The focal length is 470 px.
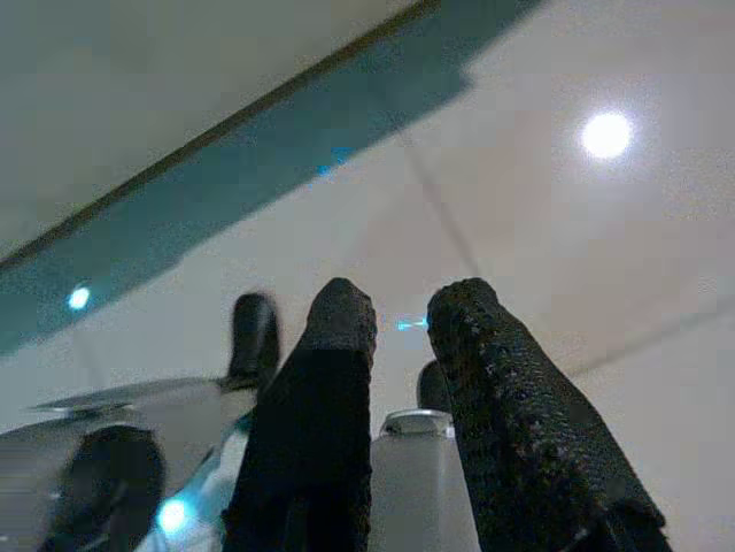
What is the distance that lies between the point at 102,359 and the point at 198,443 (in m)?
0.389

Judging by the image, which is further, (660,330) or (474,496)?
(660,330)

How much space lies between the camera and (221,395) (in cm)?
49.9

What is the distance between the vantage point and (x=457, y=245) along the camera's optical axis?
59.9 centimetres

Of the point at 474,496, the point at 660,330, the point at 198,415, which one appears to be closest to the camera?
the point at 474,496

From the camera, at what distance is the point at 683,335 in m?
0.542

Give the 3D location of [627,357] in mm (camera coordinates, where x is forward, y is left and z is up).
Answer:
(553, -310, -103)

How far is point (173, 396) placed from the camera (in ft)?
1.388

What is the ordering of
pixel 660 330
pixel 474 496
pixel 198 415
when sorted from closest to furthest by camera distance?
pixel 474 496 < pixel 198 415 < pixel 660 330

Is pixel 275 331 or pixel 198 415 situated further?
pixel 275 331

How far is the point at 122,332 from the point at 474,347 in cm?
73.1

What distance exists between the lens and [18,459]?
0.910ft

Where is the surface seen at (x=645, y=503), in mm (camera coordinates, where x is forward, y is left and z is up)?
(55, -33, -28)

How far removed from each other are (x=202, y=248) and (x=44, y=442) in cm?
40.0

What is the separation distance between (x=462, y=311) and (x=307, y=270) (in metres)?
0.560

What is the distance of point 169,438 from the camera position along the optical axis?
0.373m

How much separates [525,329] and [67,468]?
0.321m

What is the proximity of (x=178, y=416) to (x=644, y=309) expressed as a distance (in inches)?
20.57

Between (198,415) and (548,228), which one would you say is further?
(548,228)

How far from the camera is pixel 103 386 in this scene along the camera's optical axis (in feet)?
2.278

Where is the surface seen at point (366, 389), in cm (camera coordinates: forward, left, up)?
(7.3, 0.0, -1.9)

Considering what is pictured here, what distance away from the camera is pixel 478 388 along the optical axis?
0.070 metres

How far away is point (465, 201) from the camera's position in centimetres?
59.9
